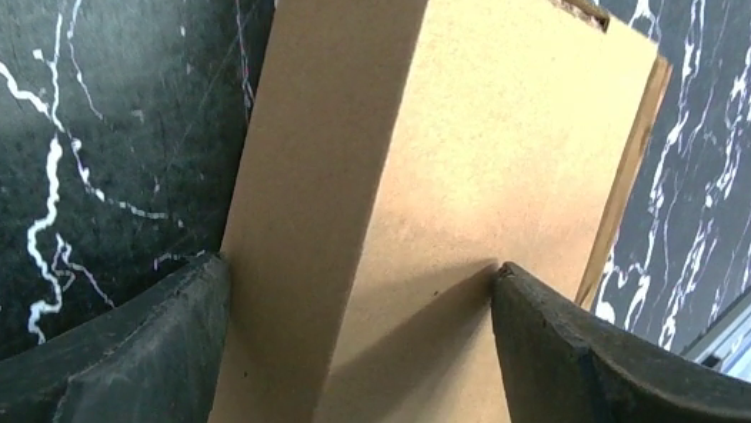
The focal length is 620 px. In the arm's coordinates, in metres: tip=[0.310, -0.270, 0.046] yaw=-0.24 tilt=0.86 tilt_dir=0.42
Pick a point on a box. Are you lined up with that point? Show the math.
Box: at (461, 87)
Going straight down, the gripper lands at: (358, 273)
Offset right in the image: about 0.005 m
Offset up in the image: about 0.048 m
Image right, in the arm's axes = (cos(yaw), sin(yaw)) = (cos(-0.24), sin(-0.24)) = (0.971, -0.238)
Image up, in the arm's axes = (-sin(yaw), cos(yaw)) = (0.238, 0.971)
Move = offset right * image right + offset up * image up = 0.005 * (0.971, -0.238) + 0.048 * (0.238, 0.971) = (0.016, 0.045) m
Goal = tip + move = (0.310, -0.270) + (0.016, 0.045) = (0.326, -0.225) m
Distance to move = sqrt(0.016^2 + 0.045^2) = 0.048 m
Lined up (within 0.02 m)? 0.048 >= 0.02, so no
